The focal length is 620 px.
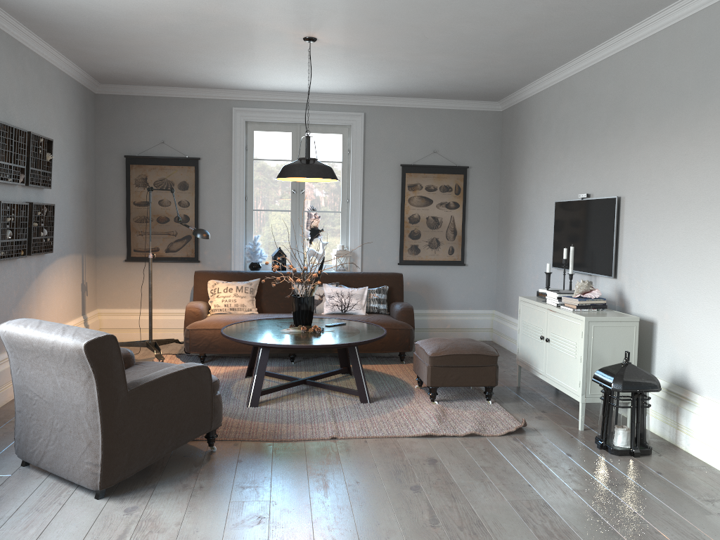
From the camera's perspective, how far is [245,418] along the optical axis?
13.8 ft

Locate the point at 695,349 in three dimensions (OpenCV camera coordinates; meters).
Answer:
(2.02, 0.50, 3.75)

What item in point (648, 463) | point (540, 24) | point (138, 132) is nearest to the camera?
point (648, 463)

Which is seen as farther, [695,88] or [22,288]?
[22,288]

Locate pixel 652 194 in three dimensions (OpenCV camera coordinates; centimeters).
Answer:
(198, -48, 422)

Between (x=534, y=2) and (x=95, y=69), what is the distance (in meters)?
4.11

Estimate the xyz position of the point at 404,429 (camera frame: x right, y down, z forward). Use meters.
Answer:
(0.29, 1.06, 4.02)

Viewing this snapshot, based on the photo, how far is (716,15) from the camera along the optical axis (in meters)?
3.60

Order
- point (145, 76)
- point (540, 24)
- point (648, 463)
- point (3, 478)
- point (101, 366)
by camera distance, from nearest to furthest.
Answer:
1. point (101, 366)
2. point (3, 478)
3. point (648, 463)
4. point (540, 24)
5. point (145, 76)

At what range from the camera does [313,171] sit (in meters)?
4.65

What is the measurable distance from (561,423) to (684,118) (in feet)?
6.99

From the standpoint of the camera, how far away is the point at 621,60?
4625mm

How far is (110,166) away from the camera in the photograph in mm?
6670

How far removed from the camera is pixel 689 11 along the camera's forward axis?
3818 millimetres

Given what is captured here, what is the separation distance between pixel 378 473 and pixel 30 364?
6.18ft

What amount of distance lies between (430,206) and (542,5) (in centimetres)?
329

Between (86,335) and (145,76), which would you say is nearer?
(86,335)

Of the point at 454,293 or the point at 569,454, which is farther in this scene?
the point at 454,293

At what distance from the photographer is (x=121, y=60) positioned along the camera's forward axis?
5.56 meters

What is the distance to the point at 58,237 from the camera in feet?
18.3

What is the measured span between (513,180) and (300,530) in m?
4.95

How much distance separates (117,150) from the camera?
6.66m

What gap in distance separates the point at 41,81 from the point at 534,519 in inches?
193
